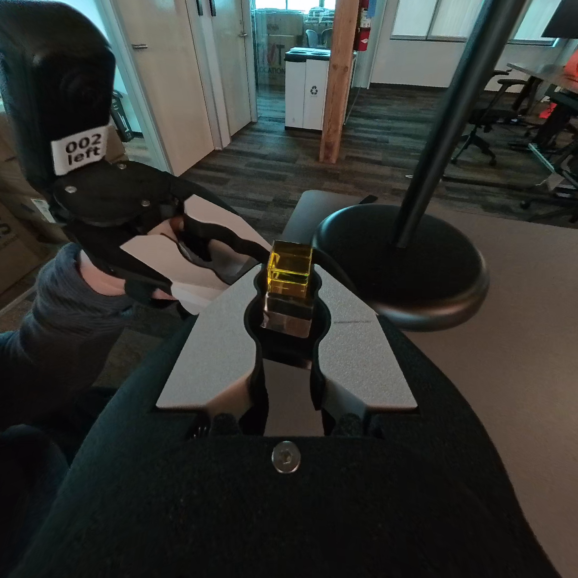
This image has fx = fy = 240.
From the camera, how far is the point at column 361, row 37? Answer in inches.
77.2 in
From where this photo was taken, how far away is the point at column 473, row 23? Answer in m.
4.615 m
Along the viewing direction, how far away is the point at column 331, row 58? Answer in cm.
204.9 cm
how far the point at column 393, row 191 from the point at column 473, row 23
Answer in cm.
540.5 cm
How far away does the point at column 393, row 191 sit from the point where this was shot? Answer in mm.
2261 mm
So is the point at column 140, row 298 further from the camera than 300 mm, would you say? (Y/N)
N
